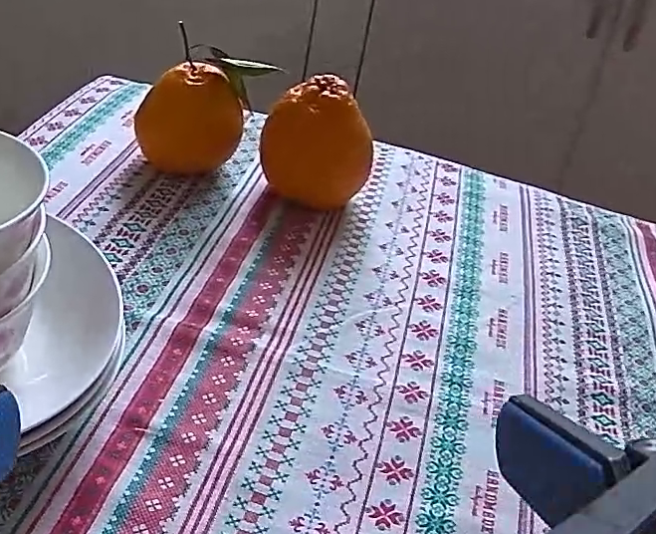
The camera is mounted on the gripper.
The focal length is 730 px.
distance camera the patterned tablecloth near 386,340
(in m)
0.436 m
depth of the spot at pixel 628,2
(in m)
1.036 m
Between the patterned tablecloth near 386,340 and the spot at pixel 479,523, what's the distance? (in m)
0.133 m
Can you measure the spot at pixel 594,293 to the spot at pixel 628,2? (in m)
0.721 m
